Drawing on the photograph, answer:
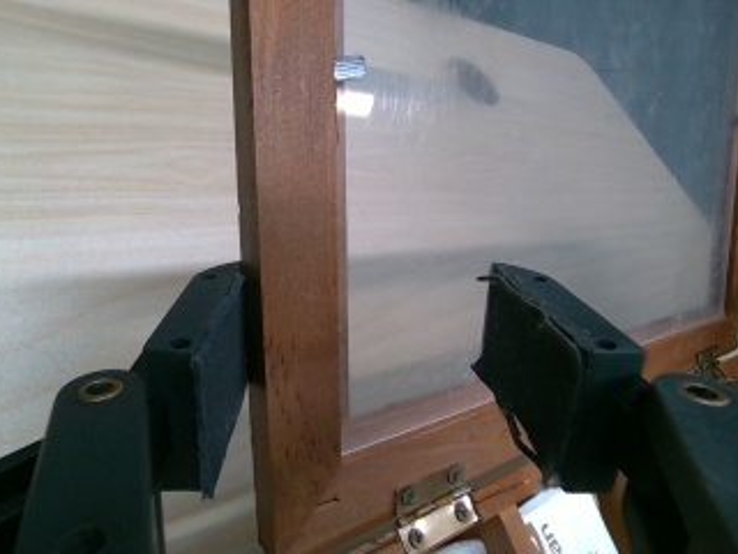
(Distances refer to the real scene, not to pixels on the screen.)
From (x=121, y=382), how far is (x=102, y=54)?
195 millimetres

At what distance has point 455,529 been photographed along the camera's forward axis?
12.4 centimetres

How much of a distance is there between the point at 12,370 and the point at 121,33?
16.1 cm

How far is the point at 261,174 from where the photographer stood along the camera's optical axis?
0.085 metres

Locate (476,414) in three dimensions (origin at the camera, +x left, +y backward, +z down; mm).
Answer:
(-28, -134, 36)

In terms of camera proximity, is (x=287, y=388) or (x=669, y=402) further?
(x=287, y=388)

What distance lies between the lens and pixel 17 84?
175 millimetres

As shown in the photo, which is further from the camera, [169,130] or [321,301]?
[169,130]

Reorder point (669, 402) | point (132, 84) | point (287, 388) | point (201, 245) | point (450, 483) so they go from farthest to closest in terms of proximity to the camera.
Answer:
point (132, 84) → point (201, 245) → point (450, 483) → point (287, 388) → point (669, 402)

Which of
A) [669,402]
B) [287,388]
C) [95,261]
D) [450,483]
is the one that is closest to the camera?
[669,402]

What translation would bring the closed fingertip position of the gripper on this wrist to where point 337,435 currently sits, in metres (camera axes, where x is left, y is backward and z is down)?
(0.006, 0.016, 0.024)

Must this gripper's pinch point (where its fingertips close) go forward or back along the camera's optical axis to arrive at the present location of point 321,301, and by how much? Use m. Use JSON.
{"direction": "back", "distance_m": 0.021}

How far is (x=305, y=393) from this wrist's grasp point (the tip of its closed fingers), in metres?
0.028

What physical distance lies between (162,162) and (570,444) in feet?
0.580

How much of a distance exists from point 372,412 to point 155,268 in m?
0.096

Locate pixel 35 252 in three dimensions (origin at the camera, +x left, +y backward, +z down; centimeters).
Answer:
(10.6, -14.9, -0.8)

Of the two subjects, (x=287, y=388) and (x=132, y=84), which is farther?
(x=132, y=84)

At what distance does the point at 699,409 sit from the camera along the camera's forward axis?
0.218 ft

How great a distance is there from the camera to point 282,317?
0.089m

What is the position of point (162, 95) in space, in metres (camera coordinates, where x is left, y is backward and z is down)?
(0.090, -0.211, -0.079)

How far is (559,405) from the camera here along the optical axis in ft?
0.257

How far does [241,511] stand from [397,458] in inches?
2.46

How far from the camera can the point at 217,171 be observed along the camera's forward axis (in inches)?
8.15

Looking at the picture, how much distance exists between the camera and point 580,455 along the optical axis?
0.077m

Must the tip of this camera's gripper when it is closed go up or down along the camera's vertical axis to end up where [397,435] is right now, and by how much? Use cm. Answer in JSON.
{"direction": "down", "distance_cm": 2.8}

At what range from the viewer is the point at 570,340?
0.076 metres

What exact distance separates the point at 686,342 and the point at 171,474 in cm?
23.5
